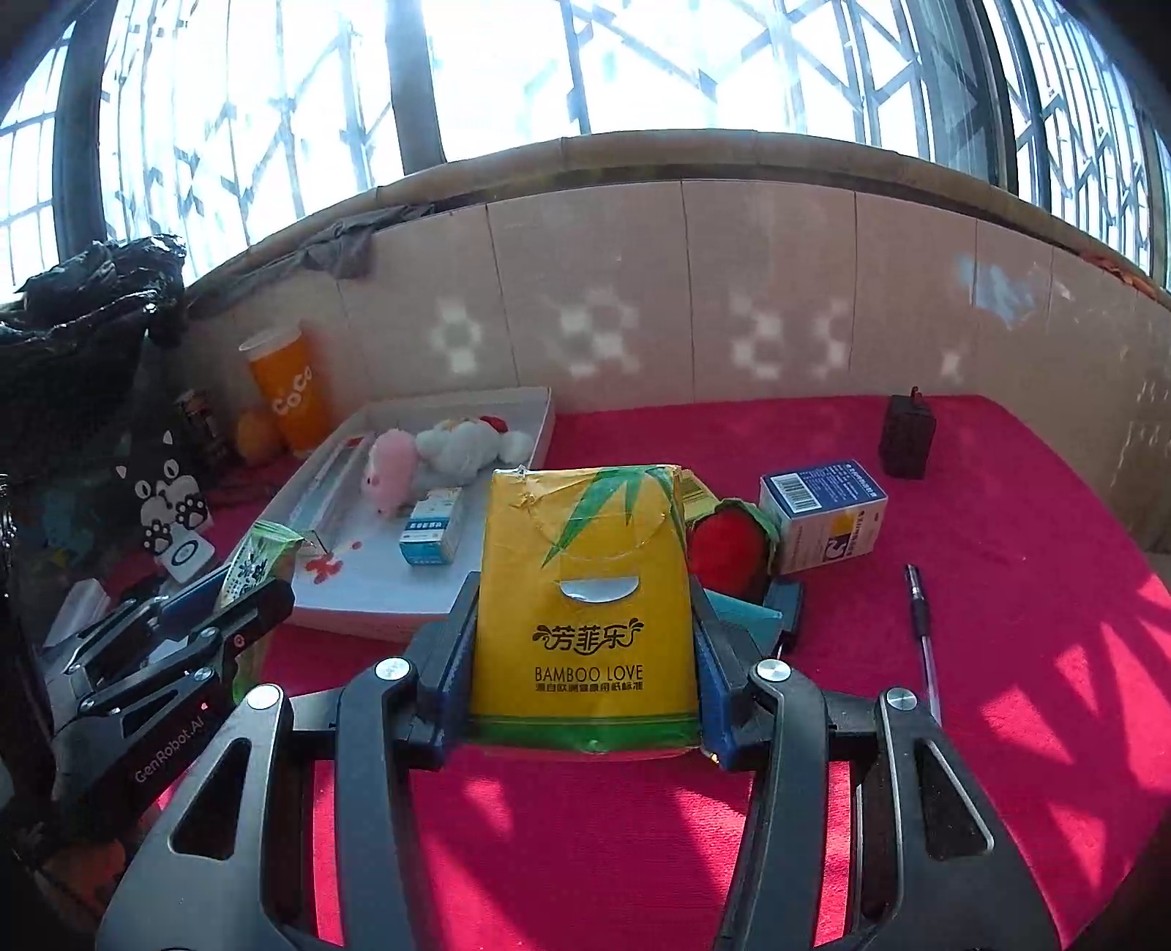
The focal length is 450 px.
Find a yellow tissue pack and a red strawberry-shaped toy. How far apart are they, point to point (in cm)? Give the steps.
Yellow tissue pack: pixel (586, 586), depth ≈ 9.7 cm
Red strawberry-shaped toy: pixel (729, 546), depth ≈ 25.9 cm
Offset across the image ≈ 9.0 cm
Depth offset = 25.9 − 9.7 = 16.2 cm
Total distance = √(offset across the image² + depth offset²) = √(9.0² + 16.2²) = 18.5 cm
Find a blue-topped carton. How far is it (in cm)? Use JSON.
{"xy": [824, 524], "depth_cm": 25.8}
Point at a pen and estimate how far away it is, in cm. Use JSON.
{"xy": [923, 637], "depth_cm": 20.5}
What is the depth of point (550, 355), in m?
0.487
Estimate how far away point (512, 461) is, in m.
0.427
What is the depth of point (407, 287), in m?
0.448
